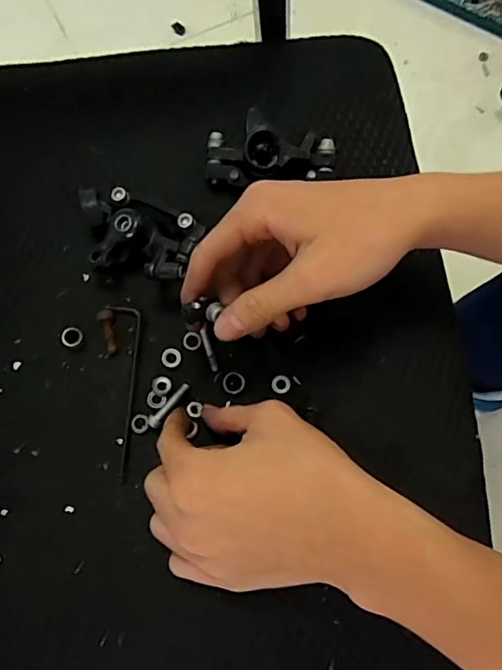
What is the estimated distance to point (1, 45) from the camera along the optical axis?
0.89 meters

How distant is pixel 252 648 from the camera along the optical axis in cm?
29.4

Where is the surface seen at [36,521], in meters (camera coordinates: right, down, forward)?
(-0.126, 0.109, 0.307)

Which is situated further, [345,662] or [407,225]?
[345,662]

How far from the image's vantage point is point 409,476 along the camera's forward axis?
323 millimetres

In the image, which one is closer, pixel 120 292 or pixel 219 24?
pixel 120 292

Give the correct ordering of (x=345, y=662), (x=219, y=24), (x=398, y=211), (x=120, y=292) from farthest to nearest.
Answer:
(x=219, y=24) → (x=120, y=292) → (x=345, y=662) → (x=398, y=211)

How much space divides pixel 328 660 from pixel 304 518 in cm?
11.7

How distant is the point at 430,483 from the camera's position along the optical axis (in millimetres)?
324

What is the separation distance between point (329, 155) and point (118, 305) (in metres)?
0.17

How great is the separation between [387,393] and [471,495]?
0.267 ft

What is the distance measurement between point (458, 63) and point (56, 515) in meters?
1.02

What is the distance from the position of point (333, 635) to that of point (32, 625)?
0.17m

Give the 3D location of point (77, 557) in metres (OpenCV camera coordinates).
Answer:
(-0.100, 0.129, 0.302)

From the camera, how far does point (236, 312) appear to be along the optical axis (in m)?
0.28

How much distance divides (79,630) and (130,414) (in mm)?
122

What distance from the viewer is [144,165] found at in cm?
36.4

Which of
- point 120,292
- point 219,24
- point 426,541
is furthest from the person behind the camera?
point 219,24

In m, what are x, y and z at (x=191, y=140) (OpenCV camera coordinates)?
(-0.042, -0.137, 0.369)

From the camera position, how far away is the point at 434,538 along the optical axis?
229mm

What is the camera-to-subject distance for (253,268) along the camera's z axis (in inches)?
12.70

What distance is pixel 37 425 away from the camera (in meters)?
0.32

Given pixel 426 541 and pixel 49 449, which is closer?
pixel 426 541
